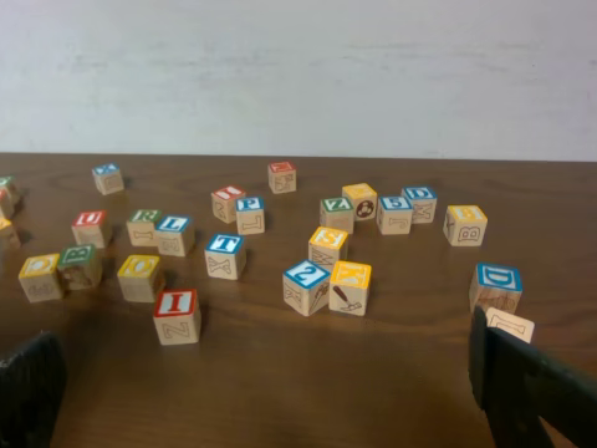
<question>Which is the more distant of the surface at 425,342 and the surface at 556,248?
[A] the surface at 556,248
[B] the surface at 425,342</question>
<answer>[A]</answer>
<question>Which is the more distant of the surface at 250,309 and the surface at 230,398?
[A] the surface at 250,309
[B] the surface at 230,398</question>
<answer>[A]</answer>
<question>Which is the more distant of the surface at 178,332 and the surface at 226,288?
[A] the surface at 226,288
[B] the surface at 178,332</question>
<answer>[A]</answer>
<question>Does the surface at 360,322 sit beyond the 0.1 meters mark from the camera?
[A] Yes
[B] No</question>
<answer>[A]</answer>
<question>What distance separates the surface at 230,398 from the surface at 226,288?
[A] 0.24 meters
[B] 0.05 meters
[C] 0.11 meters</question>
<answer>[C]</answer>
